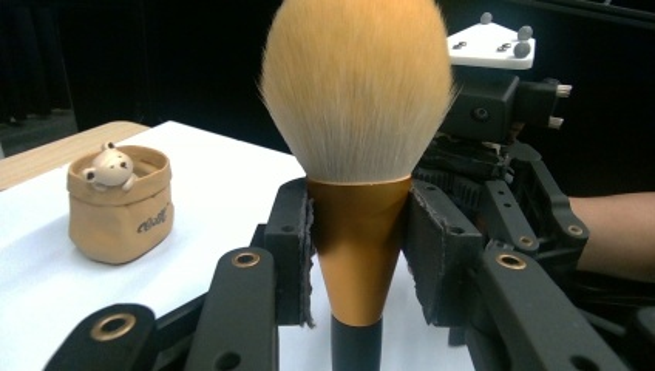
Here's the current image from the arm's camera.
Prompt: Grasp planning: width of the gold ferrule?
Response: 0.022 m

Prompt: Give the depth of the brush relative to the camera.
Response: 0.067 m from the camera.

